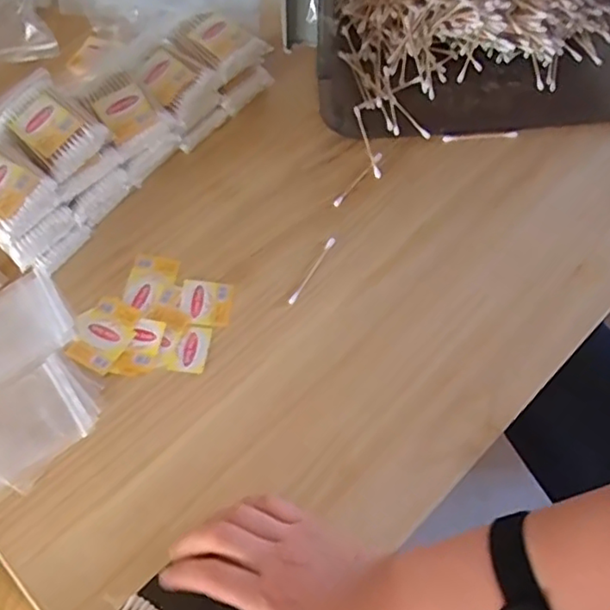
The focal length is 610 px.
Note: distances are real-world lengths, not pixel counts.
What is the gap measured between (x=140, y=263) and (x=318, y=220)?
158 millimetres

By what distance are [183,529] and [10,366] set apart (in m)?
0.188

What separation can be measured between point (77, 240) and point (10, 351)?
0.106 m

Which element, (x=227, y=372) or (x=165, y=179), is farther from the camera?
(x=165, y=179)

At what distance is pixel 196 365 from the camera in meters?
0.484

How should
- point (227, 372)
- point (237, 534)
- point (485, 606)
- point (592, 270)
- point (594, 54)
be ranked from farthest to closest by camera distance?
point (594, 54), point (592, 270), point (227, 372), point (237, 534), point (485, 606)

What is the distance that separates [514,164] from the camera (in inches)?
21.91

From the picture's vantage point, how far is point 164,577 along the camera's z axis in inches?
15.66

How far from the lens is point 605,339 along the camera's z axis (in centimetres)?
53.4

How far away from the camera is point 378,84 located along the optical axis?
1.923 ft

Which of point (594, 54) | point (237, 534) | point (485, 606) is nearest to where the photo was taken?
point (485, 606)

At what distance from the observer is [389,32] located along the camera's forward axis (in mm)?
600

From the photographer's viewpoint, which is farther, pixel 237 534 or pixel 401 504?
pixel 401 504

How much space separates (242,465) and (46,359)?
176 millimetres

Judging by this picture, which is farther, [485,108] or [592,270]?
[485,108]

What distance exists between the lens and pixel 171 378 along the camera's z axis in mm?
476

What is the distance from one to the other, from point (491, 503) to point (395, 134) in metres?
0.614

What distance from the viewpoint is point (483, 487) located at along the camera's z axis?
0.931 meters

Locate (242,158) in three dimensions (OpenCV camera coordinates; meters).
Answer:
(-0.058, -0.136, 0.571)

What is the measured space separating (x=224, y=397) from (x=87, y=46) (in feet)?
1.221

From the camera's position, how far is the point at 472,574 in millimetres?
339

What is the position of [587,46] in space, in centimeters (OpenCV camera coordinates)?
(28.1, -25.8, 61.0)

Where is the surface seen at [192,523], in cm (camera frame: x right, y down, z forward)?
(-7.8, 15.1, 42.4)
